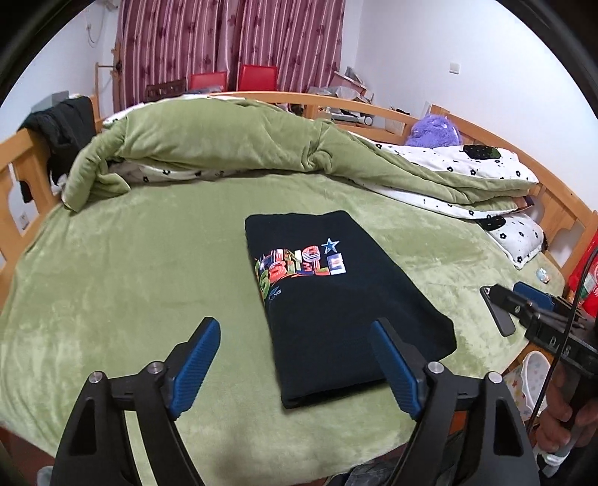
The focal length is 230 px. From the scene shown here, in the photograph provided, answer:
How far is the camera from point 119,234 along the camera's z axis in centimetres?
44.9

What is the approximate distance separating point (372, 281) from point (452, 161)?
77.0 cm

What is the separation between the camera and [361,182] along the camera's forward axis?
72.7cm

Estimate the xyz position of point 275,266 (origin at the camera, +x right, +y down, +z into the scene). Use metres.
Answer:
(-0.030, 0.009, 0.342)

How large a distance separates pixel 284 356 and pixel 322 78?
8.726 feet

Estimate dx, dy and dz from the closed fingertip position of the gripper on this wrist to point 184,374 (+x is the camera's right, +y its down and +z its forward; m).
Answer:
(-0.043, 0.010, -0.055)

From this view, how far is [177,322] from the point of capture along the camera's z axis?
318 millimetres

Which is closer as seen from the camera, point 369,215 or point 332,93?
point 369,215

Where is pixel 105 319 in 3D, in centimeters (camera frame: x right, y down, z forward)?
(-33.1, 10.3, 28.9)

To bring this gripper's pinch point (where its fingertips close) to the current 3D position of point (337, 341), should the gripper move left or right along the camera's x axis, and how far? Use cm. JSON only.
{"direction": "right", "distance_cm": 5.1}

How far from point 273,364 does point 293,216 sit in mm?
305

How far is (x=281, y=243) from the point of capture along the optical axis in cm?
40.3

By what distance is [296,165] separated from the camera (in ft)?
2.335

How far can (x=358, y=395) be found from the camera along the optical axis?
0.268m

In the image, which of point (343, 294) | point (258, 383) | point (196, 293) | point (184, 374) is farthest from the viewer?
point (196, 293)

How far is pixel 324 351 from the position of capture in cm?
25.1

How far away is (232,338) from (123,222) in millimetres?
456

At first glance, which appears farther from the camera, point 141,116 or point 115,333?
point 141,116

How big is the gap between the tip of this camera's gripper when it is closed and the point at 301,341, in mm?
140

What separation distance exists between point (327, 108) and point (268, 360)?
1917 mm

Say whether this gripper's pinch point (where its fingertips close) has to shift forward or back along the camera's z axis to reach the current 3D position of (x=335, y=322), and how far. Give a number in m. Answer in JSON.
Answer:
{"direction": "forward", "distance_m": 0.152}

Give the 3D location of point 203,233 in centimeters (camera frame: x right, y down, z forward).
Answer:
(-20.3, -5.9, 47.6)

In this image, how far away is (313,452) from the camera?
0.209 metres

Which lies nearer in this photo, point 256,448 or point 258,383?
point 256,448

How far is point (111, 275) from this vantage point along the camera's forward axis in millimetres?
359

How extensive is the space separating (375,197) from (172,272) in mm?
617

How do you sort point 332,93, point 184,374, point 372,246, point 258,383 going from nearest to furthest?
point 184,374
point 258,383
point 372,246
point 332,93
